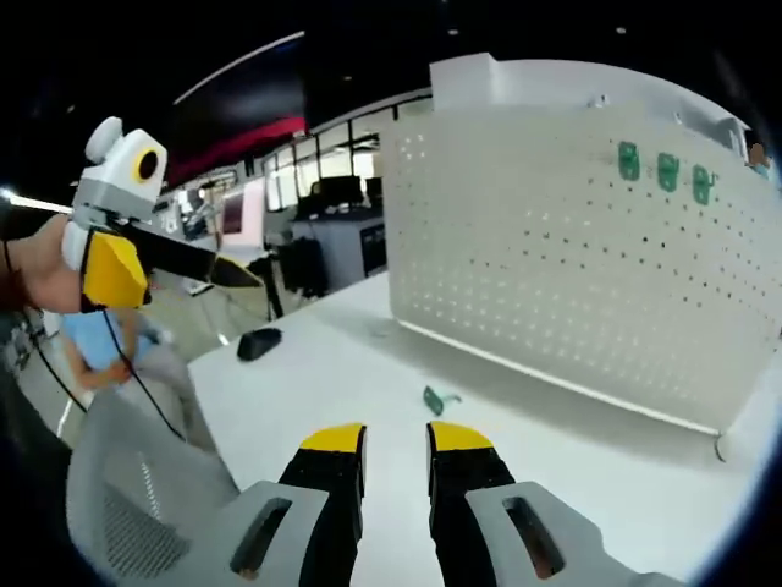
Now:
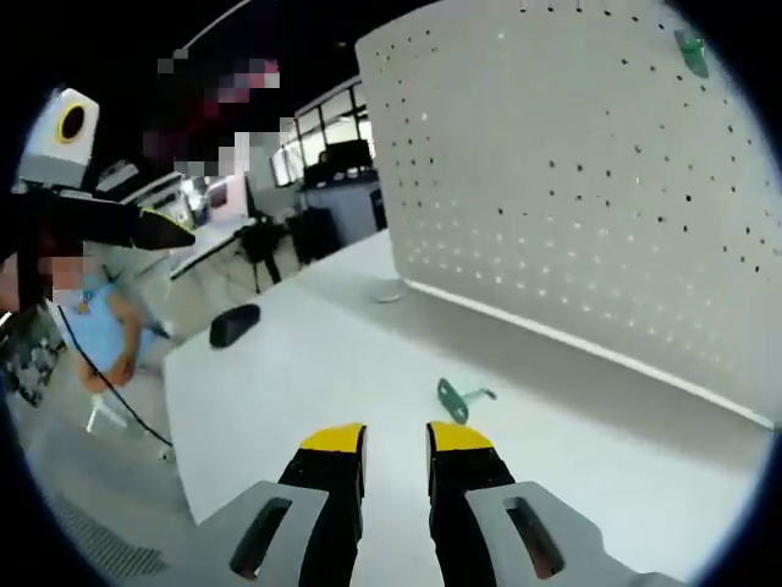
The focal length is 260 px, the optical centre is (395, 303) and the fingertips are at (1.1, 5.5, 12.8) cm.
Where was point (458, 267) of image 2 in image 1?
[442, 312]
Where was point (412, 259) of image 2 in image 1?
[405, 303]
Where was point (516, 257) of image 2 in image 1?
[493, 307]
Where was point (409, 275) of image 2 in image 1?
[402, 316]
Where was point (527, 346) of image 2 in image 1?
[499, 376]
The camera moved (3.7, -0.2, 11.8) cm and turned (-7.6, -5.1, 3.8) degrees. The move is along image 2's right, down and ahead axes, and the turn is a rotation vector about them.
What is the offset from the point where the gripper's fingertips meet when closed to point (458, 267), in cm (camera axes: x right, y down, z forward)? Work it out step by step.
Same point in image 1: (442, 312)
Lens distortion: small
Without the rotation = (442, 312) rotated by (7.6, 5.1, -3.8) degrees = (466, 273)
Shift in x = 466 - 458 = 8 px, too small to triangulate
Estimated depth ≈ 30.0 cm
Right of the camera ≈ 7.5 cm
Down from the camera ≈ -4.3 cm
From the fingertips = (right, down, depth) - fingertips = (7.5, -4.3, 30.0) - (1.1, 5.5, 12.8) = (6.4, -9.8, 17.2) cm
If I closed now, would that point be between the fingertips? no
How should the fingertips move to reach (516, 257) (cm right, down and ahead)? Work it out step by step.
Same point in image 1: (493, 307)
Lens distortion: too large to triangulate
Estimated depth ≈ 23.8 cm
Right of the camera ≈ 12.1 cm
Down from the camera ≈ -4.6 cm
From the fingertips = (right, down, depth) - fingertips = (12.1, -4.6, 23.8) - (1.1, 5.5, 12.8) = (11.0, -10.1, 11.0) cm
If I closed now, would that point be between the fingertips? no
